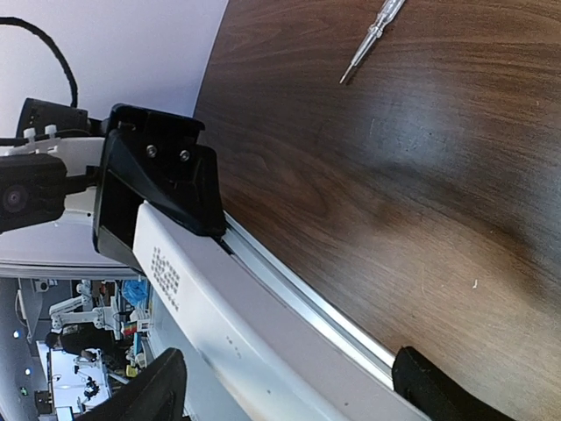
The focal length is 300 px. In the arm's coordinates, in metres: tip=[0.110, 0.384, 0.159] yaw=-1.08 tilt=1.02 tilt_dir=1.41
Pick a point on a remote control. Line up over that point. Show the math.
Remote control: pixel (263, 342)
Going straight down, the gripper lands at: (289, 368)
Gap right in the image ≈ 0.015 m (measured in the arm's xy plane; from this camera angle, the point appears left of the landing spot)
Gap up in the image ≈ 0.017 m
Image right, in the arm's axes = (cos(yaw), sin(yaw)) = (cos(-1.08), sin(-1.08)) = (0.471, -0.882)
Image up, in the arm's axes = (-sin(yaw), cos(yaw)) = (0.882, 0.471)
Move = gap right × image right + gap up × image up = 0.015 × (0.471, -0.882) + 0.017 × (0.882, 0.471) = (0.022, -0.005) m
Target = tip + move = (0.110, 0.384) + (0.022, -0.005) = (0.132, 0.379) m
Distance to move = √(0.022² + (-0.005)²) = 0.023 m
Lined up already (within 0.02 m)? 0.023 ≥ 0.02, so no
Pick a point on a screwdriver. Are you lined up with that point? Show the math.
Screwdriver: pixel (372, 35)
Going straight down, the gripper lands at: (289, 368)
Gap right in the image ≈ -0.041 m (measured in the arm's xy plane; from this camera angle, the point appears right of the landing spot)
Gap up in the image ≈ 0.233 m
Image right, in the arm's axes = (cos(yaw), sin(yaw)) = (cos(-1.08), sin(-1.08)) = (0.471, -0.882)
Image up, in the arm's axes = (-sin(yaw), cos(yaw)) = (0.882, 0.471)
Move = gap right × image right + gap up × image up = -0.041 × (0.471, -0.882) + 0.233 × (0.882, 0.471) = (0.186, 0.146) m
Target = tip + move = (0.110, 0.384) + (0.186, 0.146) = (0.296, 0.530) m
Distance to move = √(0.186² + 0.146²) = 0.236 m
Lined up (within 0.02 m)? 0.236 ≥ 0.02, so no
